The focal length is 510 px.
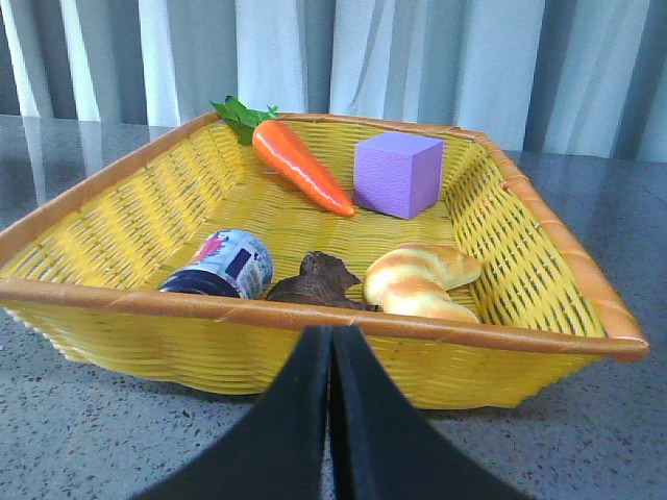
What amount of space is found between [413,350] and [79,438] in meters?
0.159

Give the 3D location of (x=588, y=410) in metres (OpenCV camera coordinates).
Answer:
(0.134, 0.090, 0.269)

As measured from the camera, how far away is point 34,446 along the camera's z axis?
0.766 feet

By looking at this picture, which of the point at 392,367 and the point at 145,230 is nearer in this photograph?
the point at 392,367

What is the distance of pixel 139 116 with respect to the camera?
78.2 centimetres

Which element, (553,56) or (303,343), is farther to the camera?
(553,56)

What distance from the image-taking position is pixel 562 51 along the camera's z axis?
2.256 feet

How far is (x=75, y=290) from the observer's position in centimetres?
20.5

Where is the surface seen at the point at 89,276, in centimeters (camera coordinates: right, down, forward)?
(-13.3, 2.1, 28.5)

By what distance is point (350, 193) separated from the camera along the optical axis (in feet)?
1.666

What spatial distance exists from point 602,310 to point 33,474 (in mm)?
255

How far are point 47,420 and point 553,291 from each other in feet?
0.857

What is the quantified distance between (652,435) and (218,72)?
0.674m

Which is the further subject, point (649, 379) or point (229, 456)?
point (649, 379)

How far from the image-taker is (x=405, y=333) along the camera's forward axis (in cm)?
20.4

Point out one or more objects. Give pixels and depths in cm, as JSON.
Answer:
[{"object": "small jar", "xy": [221, 266], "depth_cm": 27.5}, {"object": "yellow basket", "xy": [137, 302], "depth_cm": 20.3}]

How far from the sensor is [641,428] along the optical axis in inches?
10.23

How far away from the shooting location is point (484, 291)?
0.342 metres
